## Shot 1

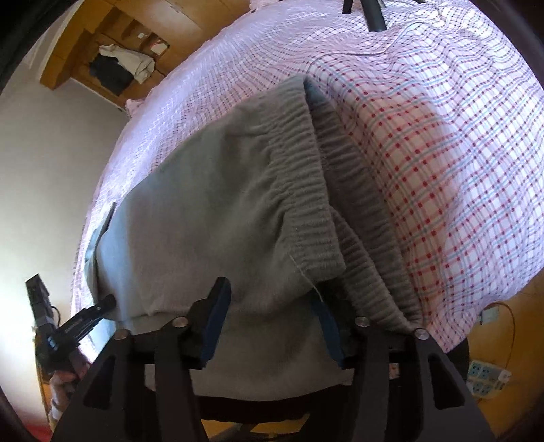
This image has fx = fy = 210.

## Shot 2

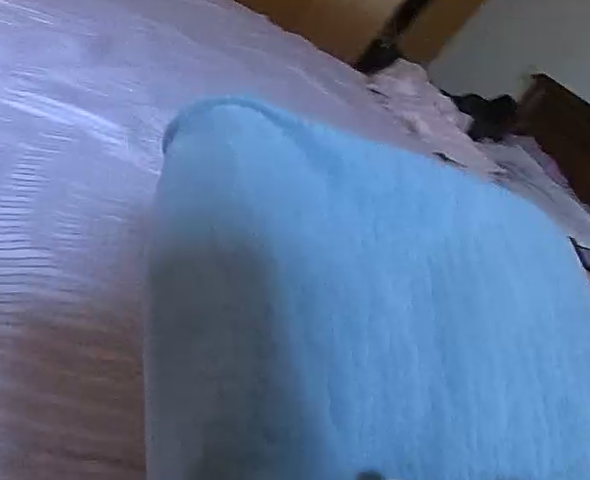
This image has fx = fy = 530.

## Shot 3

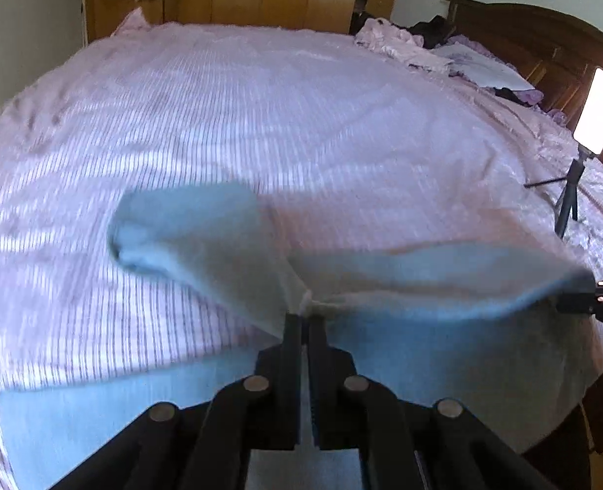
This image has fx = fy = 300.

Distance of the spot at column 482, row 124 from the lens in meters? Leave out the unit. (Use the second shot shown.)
1.818
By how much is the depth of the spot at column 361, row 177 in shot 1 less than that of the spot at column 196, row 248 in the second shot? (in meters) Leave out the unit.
0.036
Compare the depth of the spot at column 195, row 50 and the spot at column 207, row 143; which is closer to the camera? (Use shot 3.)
spot at column 207, row 143
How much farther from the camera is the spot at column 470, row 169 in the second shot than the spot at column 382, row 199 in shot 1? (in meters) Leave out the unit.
1.252
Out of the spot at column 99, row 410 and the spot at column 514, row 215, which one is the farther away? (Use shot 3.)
spot at column 514, row 215
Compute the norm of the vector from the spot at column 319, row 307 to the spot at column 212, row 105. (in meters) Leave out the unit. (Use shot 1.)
0.238
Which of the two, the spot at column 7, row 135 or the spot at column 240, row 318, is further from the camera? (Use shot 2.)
spot at column 7, row 135
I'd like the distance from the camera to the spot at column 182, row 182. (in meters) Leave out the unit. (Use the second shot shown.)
0.141
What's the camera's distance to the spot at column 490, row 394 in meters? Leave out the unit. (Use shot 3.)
0.187
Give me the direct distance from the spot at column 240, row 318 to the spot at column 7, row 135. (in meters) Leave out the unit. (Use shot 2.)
0.260
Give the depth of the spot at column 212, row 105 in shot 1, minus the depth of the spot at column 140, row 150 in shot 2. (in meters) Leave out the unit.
-0.161
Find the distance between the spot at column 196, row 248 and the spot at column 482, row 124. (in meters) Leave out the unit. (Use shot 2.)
1.883
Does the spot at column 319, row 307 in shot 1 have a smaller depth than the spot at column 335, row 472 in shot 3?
Yes.
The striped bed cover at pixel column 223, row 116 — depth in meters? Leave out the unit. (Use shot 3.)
0.397
